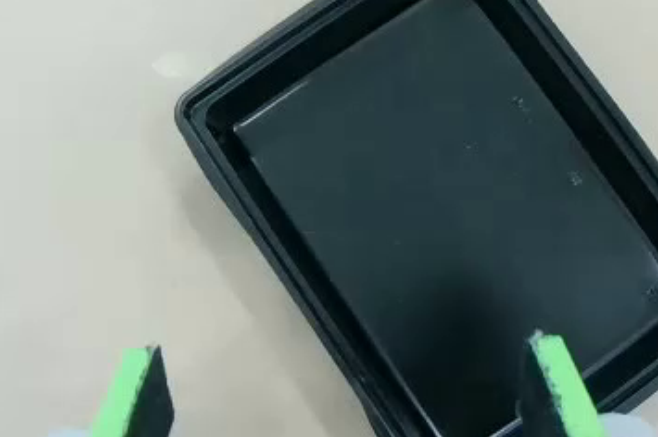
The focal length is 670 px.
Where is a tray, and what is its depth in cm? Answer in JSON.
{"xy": [442, 186], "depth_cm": 26.1}
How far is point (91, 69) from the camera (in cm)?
29.1
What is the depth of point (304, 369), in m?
0.257
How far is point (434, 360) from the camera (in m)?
0.249
